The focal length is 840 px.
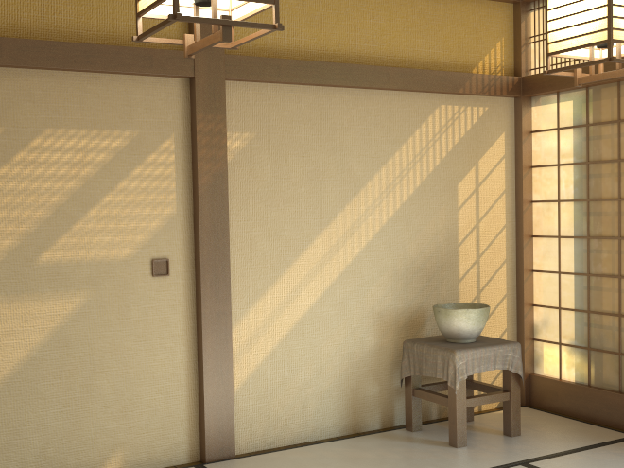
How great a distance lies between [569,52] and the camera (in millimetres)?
2365

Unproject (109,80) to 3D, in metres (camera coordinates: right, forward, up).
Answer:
(-1.11, 4.59, 0.84)

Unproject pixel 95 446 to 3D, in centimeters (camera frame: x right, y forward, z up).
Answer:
(-119, 458, -117)

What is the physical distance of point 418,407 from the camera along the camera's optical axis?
5.42m

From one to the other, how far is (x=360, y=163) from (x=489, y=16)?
4.97ft

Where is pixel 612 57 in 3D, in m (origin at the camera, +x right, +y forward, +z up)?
(0.75, 2.13, 0.44)

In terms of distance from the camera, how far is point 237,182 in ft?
16.4

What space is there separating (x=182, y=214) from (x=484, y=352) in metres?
2.00

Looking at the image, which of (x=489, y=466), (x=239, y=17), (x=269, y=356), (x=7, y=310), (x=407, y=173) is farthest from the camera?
(x=407, y=173)

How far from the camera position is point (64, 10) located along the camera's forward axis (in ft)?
14.6

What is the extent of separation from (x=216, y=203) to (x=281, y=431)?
4.85ft

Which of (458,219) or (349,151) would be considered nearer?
(349,151)

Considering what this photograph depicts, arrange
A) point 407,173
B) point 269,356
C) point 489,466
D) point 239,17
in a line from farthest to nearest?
1. point 407,173
2. point 269,356
3. point 489,466
4. point 239,17

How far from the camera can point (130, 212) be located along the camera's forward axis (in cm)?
466

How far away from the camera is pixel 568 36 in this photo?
2257 mm

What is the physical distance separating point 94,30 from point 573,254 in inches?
136

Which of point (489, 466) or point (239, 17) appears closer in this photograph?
point (239, 17)

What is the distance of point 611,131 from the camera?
5.47 m

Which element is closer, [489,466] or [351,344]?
[489,466]

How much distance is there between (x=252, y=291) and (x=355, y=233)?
0.82 meters

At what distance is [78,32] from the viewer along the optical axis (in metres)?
4.50

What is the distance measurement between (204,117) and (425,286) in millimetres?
1951

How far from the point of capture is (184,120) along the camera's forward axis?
4.82 m
